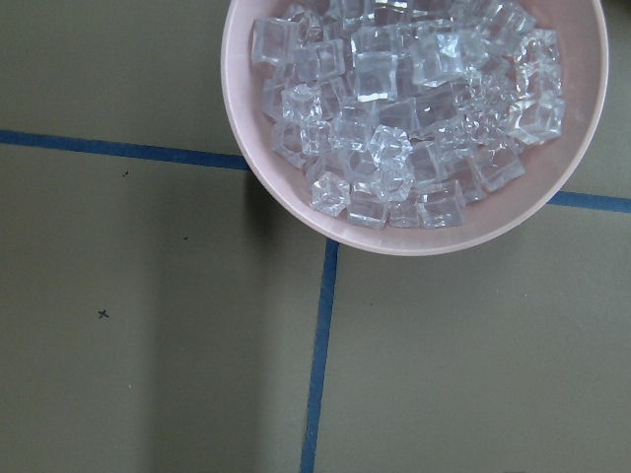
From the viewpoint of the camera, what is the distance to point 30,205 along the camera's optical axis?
0.350 m

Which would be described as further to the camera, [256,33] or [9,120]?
[9,120]

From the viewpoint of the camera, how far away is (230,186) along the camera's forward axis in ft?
1.132

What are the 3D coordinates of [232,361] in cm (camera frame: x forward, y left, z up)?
(35.1, 6.5, -9.7)

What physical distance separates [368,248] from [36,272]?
26.5 cm

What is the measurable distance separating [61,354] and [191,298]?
4.41 inches

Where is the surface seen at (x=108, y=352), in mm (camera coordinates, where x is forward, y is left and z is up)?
(353, 161, -91)

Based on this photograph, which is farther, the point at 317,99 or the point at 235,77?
the point at 317,99

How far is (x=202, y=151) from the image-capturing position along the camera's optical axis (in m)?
0.345

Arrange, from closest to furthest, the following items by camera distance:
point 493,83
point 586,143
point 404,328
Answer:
point 586,143
point 493,83
point 404,328

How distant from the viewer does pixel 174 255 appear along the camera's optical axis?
349mm

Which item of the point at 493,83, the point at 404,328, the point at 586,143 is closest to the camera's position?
the point at 586,143

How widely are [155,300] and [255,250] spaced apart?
87 millimetres

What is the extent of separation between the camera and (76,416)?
0.356 meters

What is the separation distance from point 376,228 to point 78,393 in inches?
10.52

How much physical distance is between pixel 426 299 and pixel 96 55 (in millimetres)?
310

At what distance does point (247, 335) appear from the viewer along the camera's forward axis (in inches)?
13.76

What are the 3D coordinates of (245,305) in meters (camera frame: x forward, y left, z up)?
(0.349, 0.055, -0.054)

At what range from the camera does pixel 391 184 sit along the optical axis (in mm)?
279

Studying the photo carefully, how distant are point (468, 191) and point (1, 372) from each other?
37.5 centimetres

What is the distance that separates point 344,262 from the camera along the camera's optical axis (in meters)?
0.345

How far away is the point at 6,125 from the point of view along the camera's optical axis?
34.8 centimetres

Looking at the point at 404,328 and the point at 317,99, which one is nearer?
the point at 317,99
